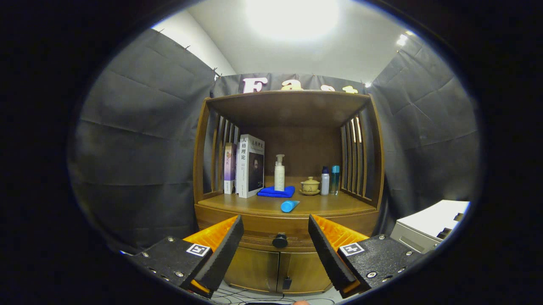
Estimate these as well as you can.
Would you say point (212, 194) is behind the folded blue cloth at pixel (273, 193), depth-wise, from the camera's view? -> No.
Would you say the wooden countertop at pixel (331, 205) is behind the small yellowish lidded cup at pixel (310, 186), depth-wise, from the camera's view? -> No.
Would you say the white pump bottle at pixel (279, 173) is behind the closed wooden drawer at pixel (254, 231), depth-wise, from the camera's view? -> Yes.
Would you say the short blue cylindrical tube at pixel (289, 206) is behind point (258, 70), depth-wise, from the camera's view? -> No.
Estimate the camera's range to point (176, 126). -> 78.3 centimeters.
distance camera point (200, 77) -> 93.4 centimeters.
